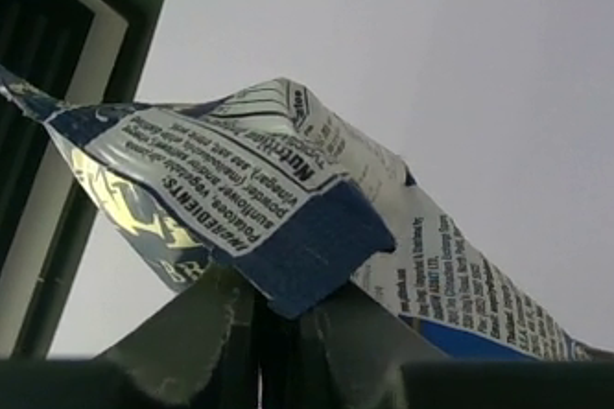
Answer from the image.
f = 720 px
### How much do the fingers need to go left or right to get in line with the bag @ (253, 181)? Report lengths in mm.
3 to the left

